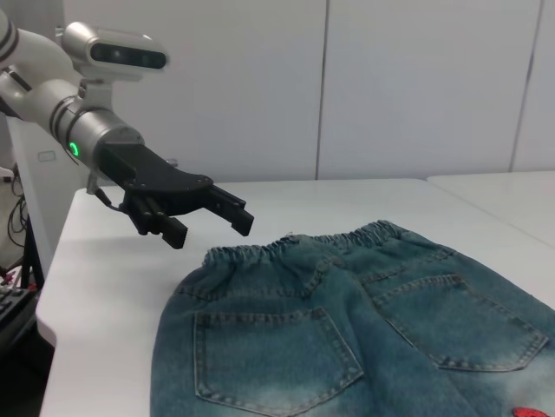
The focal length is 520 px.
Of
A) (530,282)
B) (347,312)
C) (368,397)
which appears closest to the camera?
(368,397)

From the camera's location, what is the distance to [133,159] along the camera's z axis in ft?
1.66

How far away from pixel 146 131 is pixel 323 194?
1.013ft

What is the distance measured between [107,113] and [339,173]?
1.677ft

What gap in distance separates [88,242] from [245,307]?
0.823ft

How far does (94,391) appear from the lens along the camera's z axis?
1.247 ft

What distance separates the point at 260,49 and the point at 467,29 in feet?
1.19

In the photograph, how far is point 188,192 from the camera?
0.48 meters

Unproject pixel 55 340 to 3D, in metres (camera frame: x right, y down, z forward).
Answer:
(-0.191, 0.109, 0.444)

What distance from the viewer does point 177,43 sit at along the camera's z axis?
81.7 cm

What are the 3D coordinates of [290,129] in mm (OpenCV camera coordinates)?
(13, -140, 912)

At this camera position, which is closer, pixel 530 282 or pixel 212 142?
pixel 530 282

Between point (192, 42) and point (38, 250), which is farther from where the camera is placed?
point (38, 250)

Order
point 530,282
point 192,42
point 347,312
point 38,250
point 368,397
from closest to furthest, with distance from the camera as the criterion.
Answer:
point 368,397 → point 347,312 → point 530,282 → point 192,42 → point 38,250

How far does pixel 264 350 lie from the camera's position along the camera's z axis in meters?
0.43

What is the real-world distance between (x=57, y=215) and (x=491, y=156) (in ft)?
4.02

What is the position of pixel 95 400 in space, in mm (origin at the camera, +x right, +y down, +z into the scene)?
(-131, 133, 371)

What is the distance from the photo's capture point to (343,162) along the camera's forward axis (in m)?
0.96

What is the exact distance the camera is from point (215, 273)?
542 millimetres

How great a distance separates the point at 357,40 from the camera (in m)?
0.88

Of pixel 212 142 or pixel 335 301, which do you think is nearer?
pixel 335 301

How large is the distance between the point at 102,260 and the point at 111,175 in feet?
0.41

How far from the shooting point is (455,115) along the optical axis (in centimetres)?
97.2
